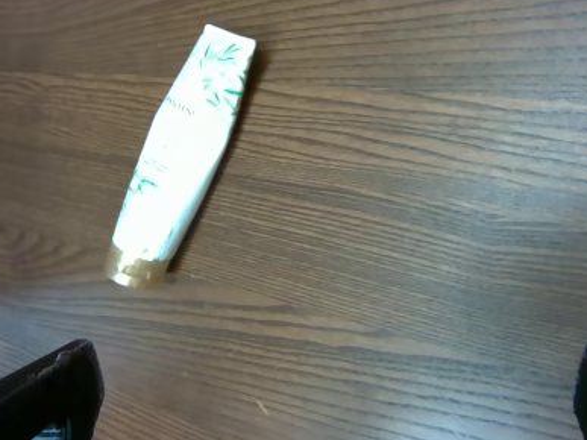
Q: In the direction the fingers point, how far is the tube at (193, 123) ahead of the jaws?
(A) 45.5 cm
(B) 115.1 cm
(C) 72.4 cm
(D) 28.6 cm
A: D
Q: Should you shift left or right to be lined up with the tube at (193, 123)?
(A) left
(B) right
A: A
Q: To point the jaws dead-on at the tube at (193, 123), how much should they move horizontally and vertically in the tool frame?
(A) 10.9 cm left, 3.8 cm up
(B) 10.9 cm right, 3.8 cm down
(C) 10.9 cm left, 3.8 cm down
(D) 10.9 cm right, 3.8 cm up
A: C
